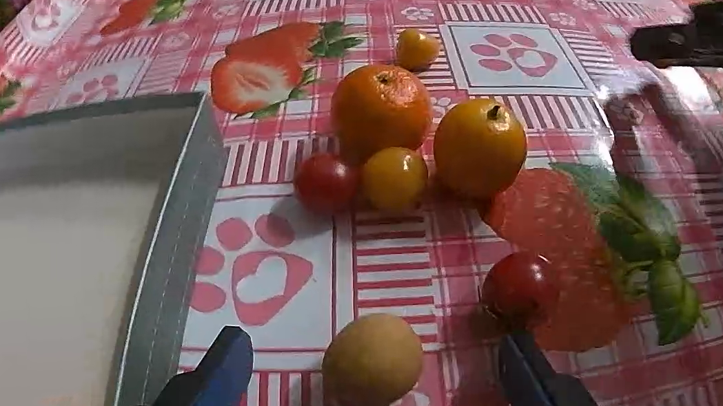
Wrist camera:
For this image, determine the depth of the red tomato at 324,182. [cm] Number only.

14.5

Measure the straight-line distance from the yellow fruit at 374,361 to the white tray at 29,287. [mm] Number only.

153

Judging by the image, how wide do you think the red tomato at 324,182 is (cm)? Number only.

2.3

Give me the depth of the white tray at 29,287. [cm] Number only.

13.8

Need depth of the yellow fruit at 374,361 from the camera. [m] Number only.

0.101

